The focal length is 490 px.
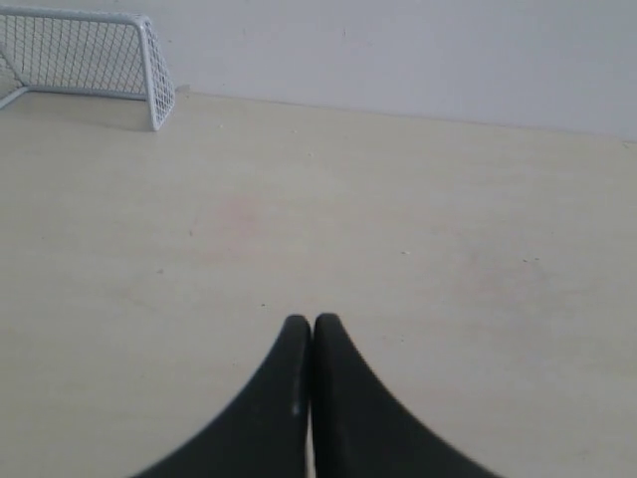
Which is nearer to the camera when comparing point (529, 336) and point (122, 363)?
point (122, 363)

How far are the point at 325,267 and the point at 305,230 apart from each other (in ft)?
0.169

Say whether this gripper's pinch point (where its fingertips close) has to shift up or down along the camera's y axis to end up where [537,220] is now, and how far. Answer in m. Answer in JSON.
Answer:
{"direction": "up", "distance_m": 0.030}

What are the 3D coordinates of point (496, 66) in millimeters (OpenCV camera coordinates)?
(220, -187, 607)

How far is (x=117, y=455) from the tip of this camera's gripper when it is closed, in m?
0.205

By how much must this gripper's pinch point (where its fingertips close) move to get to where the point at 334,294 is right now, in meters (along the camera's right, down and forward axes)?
(0.014, 0.027, 0.258)

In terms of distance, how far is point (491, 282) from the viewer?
40.4 cm

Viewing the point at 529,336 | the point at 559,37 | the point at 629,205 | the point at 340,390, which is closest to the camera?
the point at 340,390

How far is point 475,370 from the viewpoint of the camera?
0.331 m

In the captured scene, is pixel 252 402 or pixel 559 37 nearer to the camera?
pixel 252 402

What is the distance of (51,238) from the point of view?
0.404 metres

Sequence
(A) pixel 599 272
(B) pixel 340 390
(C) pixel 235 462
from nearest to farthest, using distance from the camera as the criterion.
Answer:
(C) pixel 235 462
(B) pixel 340 390
(A) pixel 599 272

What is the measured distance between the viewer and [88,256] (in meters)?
0.390

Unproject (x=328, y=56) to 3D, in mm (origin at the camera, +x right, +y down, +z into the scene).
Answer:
(15, -205, 621)

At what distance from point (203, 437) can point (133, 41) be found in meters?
0.614

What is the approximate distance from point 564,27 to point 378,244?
1.192 ft

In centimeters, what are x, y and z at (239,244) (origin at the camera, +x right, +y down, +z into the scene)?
(-6.6, 2.2, 41.7)

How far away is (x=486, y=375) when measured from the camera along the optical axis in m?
0.328

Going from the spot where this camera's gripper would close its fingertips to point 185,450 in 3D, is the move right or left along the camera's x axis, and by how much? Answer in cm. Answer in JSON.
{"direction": "left", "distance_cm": 1.7}

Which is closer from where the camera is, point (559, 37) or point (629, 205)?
point (629, 205)

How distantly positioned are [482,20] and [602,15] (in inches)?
5.17

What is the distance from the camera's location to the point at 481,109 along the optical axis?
0.643 m

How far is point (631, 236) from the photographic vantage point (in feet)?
1.558

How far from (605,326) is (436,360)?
0.144 metres

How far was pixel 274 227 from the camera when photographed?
1.443 feet

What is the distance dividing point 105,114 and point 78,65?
8.5 centimetres

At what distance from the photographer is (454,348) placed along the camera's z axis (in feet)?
1.132
